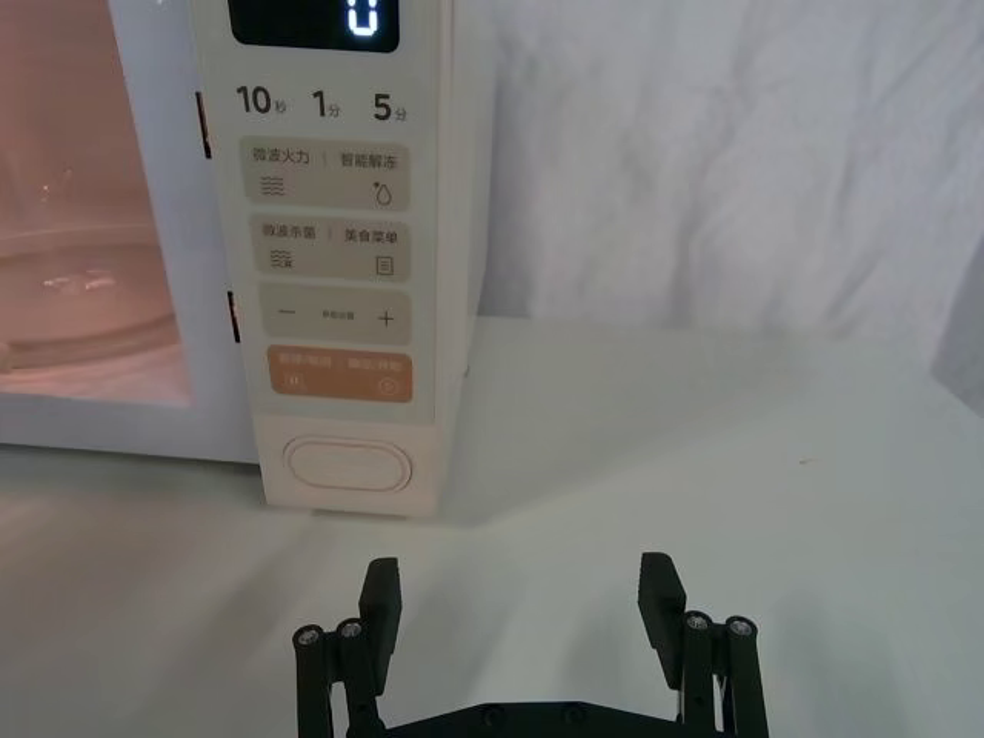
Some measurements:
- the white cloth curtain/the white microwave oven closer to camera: white microwave oven
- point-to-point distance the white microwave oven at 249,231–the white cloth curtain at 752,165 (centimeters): 45.8
